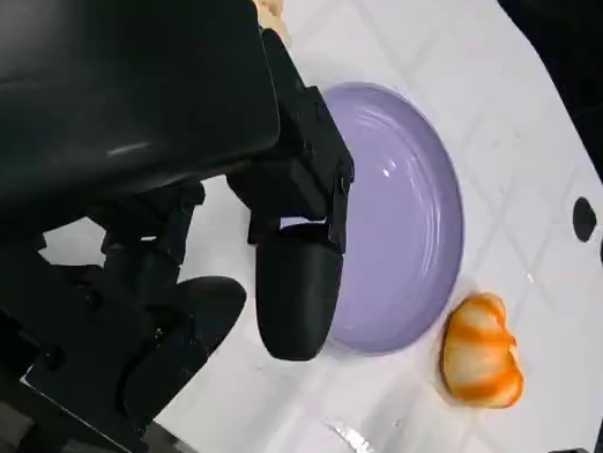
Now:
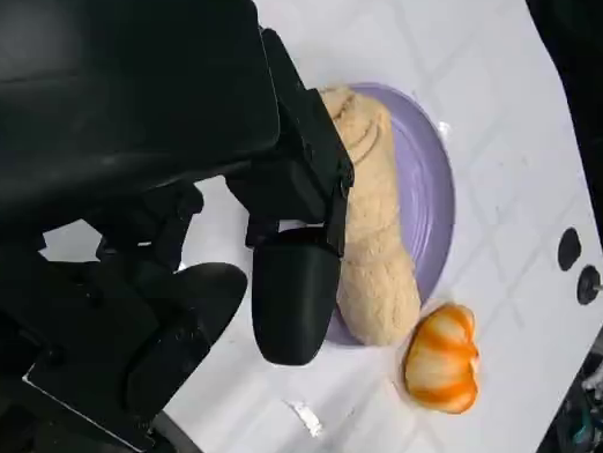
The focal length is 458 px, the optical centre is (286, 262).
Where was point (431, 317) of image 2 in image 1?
[459, 309]
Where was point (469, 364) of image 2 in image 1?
[508, 352]
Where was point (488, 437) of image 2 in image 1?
[544, 428]
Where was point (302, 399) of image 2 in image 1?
[341, 418]
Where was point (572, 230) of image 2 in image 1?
[582, 200]
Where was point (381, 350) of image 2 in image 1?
[415, 354]
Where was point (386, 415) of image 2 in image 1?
[433, 422]
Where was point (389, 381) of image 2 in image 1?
[429, 385]
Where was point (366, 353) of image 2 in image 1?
[400, 359]
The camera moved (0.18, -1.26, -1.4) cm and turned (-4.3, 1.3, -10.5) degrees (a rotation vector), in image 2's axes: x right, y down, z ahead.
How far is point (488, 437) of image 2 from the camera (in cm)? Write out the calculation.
Match in image 1: (544, 428)
Lens distortion: small
With the camera's turn undone = (544, 428) rotated by (4.3, -1.3, 10.5) degrees = (494, 430)
Shift in y = 430 - 437 = -7 px, too small to triangulate
Depth: about 54.5 cm
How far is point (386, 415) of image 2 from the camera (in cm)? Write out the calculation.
Match in image 1: (433, 422)
Lens distortion: small
With the camera's turn undone = (433, 422) rotated by (4.3, -1.3, 10.5) degrees = (391, 406)
Shift in y = 406 - 415 = -9 px, too small to triangulate
Depth: about 42.8 cm
